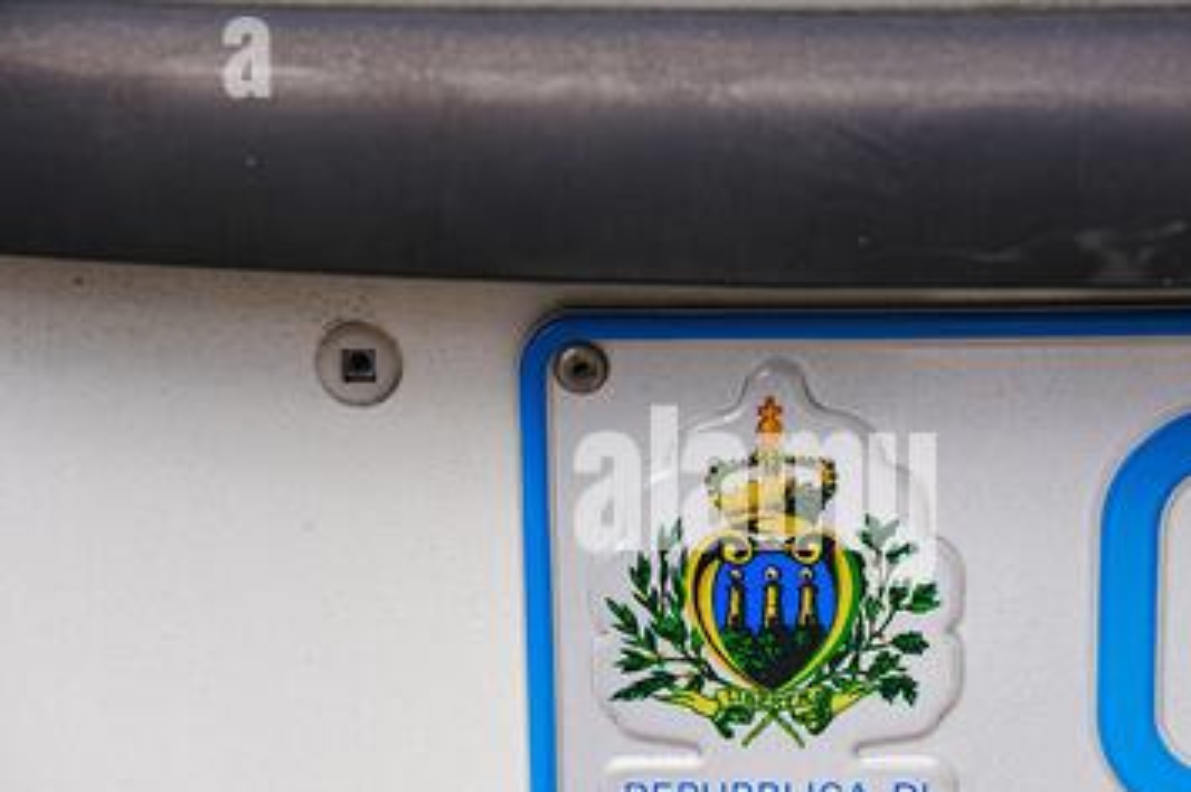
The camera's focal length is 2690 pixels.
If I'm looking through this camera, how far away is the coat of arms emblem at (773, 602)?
~48.1 cm

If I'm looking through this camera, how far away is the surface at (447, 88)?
~44.7 cm

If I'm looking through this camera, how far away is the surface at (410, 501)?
~49.0 cm

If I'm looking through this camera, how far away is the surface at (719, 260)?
~45.2 cm

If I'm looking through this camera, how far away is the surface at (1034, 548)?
~48.2 cm

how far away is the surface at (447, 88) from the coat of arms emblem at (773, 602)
~10.7 cm

